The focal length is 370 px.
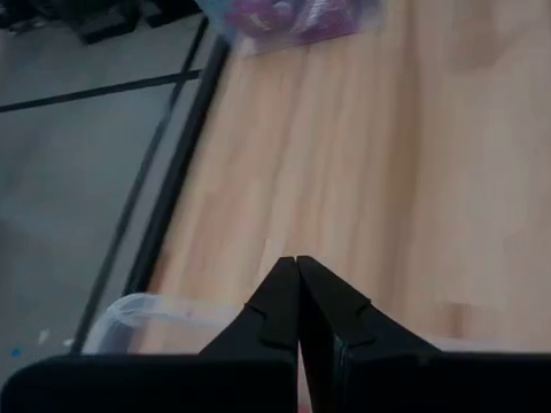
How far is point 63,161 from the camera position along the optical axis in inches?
83.82

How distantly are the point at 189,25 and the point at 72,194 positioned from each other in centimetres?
123.2

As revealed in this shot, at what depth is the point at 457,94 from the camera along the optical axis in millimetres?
378

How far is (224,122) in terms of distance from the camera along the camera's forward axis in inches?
19.40

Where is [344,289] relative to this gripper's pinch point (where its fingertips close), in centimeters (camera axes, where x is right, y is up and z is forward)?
(1.1, 0.2, -2.7)

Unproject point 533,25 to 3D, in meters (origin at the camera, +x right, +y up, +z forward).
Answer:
(0.255, 0.179, 0.381)

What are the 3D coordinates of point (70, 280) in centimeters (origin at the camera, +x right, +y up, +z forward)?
(-95.1, -34.3, 166.4)

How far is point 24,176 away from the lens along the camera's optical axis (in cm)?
221.4

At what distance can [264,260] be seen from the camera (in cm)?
37.4

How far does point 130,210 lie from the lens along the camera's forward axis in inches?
68.04

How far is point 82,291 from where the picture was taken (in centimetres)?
160.6

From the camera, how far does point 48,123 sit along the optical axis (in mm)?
2395

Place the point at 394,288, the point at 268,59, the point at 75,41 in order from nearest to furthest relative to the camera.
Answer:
the point at 394,288, the point at 268,59, the point at 75,41

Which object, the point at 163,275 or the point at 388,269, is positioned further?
the point at 163,275

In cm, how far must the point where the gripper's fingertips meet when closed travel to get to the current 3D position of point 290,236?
26.5

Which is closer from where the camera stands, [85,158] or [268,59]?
[268,59]

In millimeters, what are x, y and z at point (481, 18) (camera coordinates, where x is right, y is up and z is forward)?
(221, 202, 409)

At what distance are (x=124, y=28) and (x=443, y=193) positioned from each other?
276.5 centimetres

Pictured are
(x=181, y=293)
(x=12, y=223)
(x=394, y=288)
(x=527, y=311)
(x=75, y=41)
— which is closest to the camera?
(x=527, y=311)

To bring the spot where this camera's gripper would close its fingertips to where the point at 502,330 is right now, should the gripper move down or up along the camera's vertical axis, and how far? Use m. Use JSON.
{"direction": "down", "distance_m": 0.070}

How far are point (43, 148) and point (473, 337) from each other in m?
2.619

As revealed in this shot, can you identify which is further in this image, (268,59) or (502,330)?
(268,59)

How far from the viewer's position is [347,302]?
7.6cm

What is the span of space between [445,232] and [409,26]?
26.4cm

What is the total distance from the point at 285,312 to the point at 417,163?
1.062 ft

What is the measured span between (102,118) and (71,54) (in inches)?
38.75

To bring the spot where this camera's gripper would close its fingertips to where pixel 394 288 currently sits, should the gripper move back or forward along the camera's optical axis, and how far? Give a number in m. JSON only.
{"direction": "forward", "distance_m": 0.206}
